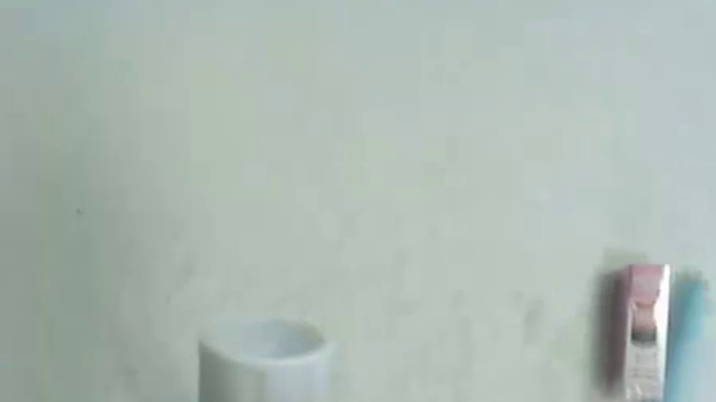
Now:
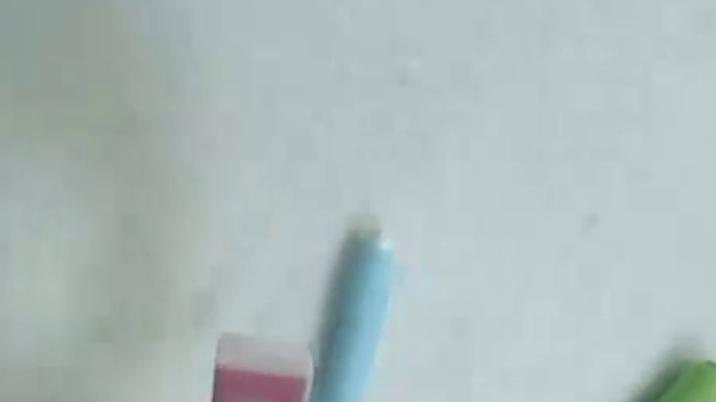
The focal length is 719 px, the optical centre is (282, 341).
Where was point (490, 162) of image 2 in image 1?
[696, 223]
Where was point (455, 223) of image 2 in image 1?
[678, 259]
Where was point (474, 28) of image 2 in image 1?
[674, 150]
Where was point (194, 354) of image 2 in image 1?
[511, 345]
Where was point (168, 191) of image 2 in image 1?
[494, 245]
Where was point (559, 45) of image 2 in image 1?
out of view
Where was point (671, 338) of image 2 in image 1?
out of view
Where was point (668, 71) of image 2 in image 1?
out of view
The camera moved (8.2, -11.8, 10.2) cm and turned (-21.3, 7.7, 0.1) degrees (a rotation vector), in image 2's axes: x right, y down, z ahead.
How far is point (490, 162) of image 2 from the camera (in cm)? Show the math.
Same point in image 1: (696, 223)
Lens distortion: small
With the camera's turn undone = (696, 223) rotated by (21.3, -7.7, -0.1) degrees = (621, -65)
Disparity in y = -65 − 162 = -227 px
Pixels from centre = -65 − 341 = -406 px
Depth = (focal length × move down − pixels from centre × move ahead) / disparity = (719 × (-11.8) − (-406) × 10.2) / (-227) = (-8484.2 − (-4141.2)) / (-227) = -4343 / (-227) = 19.1 cm
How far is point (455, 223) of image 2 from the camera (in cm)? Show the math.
Same point in image 1: (678, 259)
Lens distortion: small
With the camera's turn undone = (678, 259) rotated by (21.3, -7.7, -0.1) degrees = (597, -23)
Disparity in y = -23 − 223 = -246 px
Pixels from centre = -23 − 341 = -364 px
Depth = (focal length × move down − pixels from centre × move ahead) / disparity = (719 × (-11.8) − (-364) × 10.2) / (-246) = (-8484.2 − (-3712.8)) / (-246) = -4771.4 / (-246) = 19.4 cm
